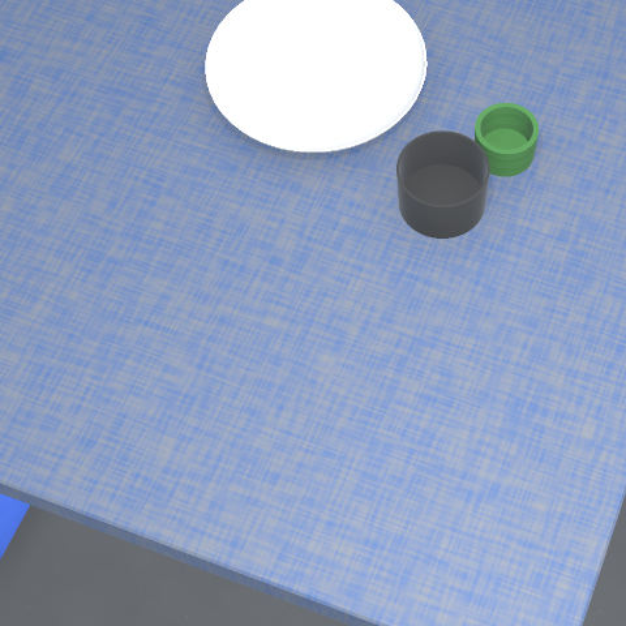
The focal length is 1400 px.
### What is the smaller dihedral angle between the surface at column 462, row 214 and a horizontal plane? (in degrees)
89

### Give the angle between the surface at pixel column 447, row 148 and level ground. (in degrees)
89

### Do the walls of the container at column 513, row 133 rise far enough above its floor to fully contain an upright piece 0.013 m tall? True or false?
true

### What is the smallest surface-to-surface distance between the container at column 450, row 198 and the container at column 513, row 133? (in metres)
0.010

